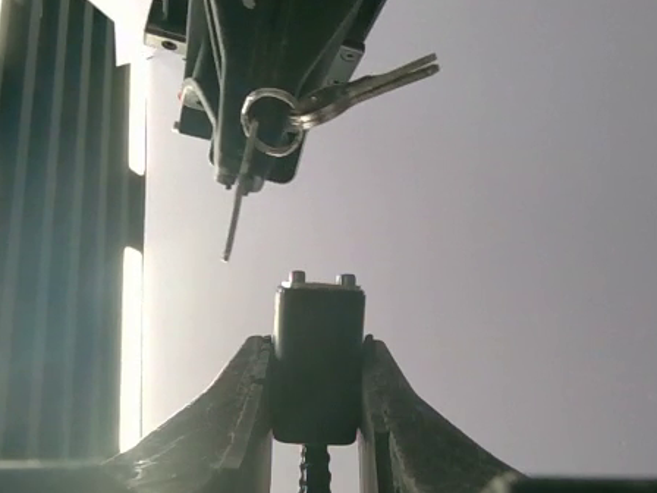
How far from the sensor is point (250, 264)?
93.4cm

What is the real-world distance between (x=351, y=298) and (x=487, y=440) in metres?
0.677

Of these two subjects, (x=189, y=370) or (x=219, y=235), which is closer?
(x=189, y=370)

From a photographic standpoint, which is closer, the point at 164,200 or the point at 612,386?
the point at 612,386

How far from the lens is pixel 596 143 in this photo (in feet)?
2.678

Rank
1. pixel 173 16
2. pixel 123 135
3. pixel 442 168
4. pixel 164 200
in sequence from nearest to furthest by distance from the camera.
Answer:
pixel 173 16, pixel 442 168, pixel 164 200, pixel 123 135

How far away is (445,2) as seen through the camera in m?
0.966

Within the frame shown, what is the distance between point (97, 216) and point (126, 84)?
845 millimetres

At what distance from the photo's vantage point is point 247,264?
0.935 meters

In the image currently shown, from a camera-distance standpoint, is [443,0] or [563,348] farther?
[443,0]

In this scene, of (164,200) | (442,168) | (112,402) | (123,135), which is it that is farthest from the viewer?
(123,135)

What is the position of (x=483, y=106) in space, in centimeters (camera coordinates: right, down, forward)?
(21.4, -19.3, 88.8)

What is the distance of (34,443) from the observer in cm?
231.9

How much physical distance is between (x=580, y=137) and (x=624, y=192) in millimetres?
95

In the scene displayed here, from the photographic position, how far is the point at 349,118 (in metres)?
0.957

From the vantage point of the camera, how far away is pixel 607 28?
0.862 metres

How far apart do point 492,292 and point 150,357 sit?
0.505 metres

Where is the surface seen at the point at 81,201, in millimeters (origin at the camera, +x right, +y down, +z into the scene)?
(-1112, -199, 2855)

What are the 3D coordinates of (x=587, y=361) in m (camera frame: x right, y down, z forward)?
(0.302, 0.135, 0.735)

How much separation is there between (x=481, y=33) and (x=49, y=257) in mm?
2186

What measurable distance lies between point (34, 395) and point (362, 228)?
1983 millimetres

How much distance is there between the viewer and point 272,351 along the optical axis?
0.127 m

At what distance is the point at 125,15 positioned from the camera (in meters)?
1.043
